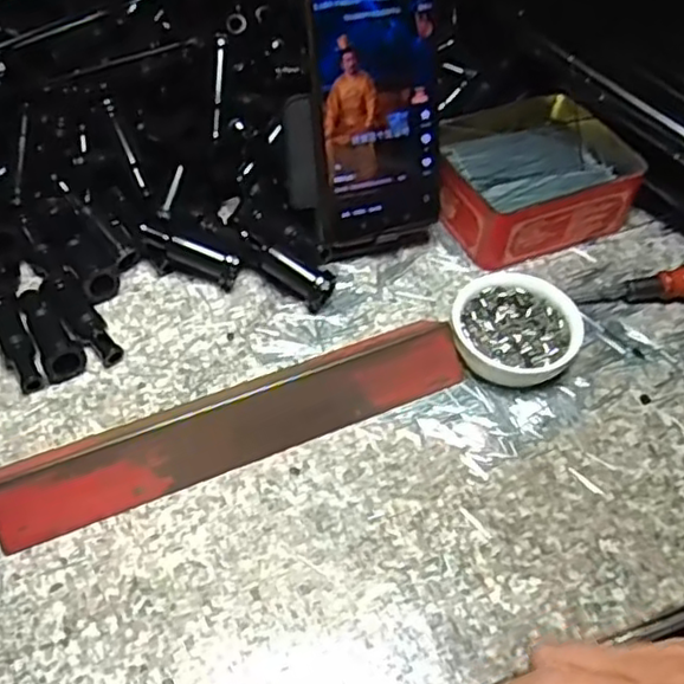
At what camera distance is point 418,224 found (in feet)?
1.624

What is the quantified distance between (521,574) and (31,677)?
0.759 ft

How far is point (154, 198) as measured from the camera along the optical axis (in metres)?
0.473

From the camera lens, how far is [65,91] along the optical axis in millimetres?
491

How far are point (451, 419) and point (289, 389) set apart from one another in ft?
0.303

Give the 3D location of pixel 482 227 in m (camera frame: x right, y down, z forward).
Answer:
(0.088, -0.072, 0.483)

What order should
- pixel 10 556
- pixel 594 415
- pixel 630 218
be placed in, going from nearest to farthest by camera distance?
1. pixel 10 556
2. pixel 594 415
3. pixel 630 218

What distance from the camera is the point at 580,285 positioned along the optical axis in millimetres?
497

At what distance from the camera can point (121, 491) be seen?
375 millimetres

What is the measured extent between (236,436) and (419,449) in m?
0.099

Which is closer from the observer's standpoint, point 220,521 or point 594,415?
point 220,521

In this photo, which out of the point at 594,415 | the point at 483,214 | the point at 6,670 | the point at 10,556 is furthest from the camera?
the point at 483,214

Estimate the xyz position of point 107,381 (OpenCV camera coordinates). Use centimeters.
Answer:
(-13.5, 2.3, 42.5)

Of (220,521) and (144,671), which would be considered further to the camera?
(220,521)

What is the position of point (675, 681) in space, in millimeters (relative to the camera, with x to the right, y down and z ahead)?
(113, 116, 261)

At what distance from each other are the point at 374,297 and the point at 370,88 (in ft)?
0.411

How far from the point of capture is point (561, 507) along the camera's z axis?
15.51 inches

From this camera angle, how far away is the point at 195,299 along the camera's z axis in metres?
0.471

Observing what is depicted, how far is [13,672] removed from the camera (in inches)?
12.65

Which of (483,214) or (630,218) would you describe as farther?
(630,218)

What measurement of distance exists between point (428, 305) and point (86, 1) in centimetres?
31.2

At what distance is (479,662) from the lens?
13.38 inches

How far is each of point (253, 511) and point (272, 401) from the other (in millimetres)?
62
